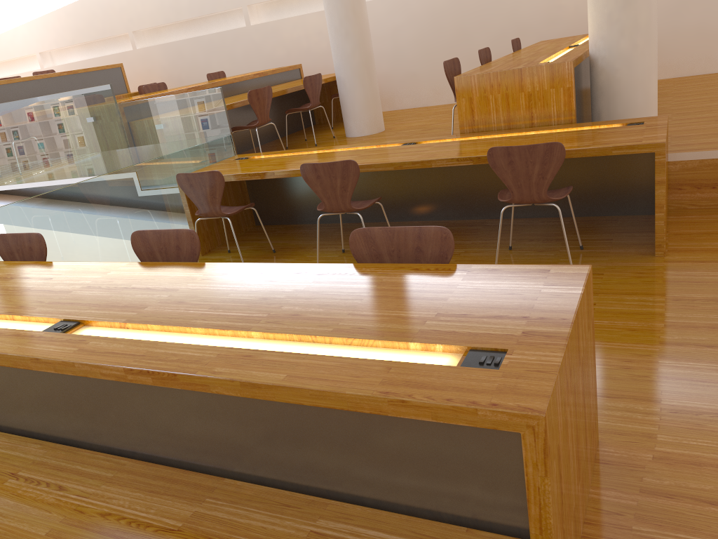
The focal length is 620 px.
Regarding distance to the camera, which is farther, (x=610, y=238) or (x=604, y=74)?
(x=604, y=74)

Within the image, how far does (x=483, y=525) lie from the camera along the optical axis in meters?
1.35

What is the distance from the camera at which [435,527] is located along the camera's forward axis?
4.49 feet

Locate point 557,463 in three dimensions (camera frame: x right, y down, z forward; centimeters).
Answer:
(41, 40, 130)

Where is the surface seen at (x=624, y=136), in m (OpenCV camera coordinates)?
(1.42, -0.71, 3.32)

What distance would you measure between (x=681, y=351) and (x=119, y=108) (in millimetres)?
4781

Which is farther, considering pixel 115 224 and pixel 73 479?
pixel 115 224

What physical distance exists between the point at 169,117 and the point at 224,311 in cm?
379

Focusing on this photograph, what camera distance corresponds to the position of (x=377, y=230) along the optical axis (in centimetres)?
218

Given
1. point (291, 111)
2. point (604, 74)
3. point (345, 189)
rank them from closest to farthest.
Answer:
point (345, 189) → point (604, 74) → point (291, 111)

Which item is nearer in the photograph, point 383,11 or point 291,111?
point 291,111

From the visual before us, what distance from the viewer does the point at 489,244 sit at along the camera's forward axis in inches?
153

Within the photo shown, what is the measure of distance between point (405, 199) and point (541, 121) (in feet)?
3.62

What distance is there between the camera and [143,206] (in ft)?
14.3

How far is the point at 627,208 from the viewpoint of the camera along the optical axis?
3.94 metres

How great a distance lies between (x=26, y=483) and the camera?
5.85ft

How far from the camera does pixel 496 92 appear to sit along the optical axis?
4.07 meters

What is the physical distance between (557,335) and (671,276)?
1.91 metres

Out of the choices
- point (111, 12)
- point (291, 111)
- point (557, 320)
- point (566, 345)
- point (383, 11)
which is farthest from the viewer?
point (111, 12)

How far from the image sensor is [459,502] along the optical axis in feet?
4.45

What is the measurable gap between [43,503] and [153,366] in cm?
49

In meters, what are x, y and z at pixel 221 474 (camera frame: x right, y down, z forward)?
(-0.37, 0.56, 1.68)

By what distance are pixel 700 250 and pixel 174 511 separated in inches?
115
